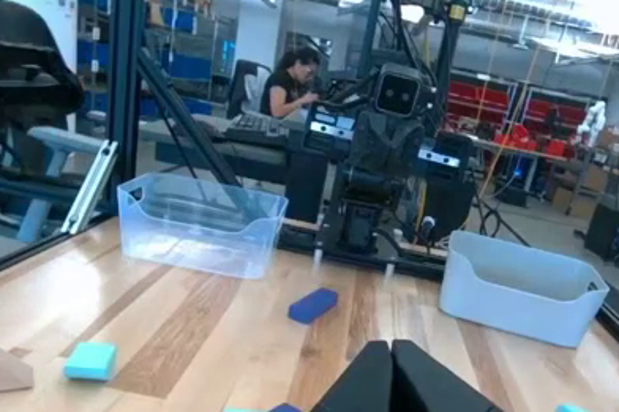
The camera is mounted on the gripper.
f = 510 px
If I flick the small cyan block at (92, 359) sideways toward whichever left-or-right border of the image is farthest, does it go left or right?
right
When listing objects in order starting from the image's right edge, does the small cyan block at (92, 359) come before or after the gripper?
after
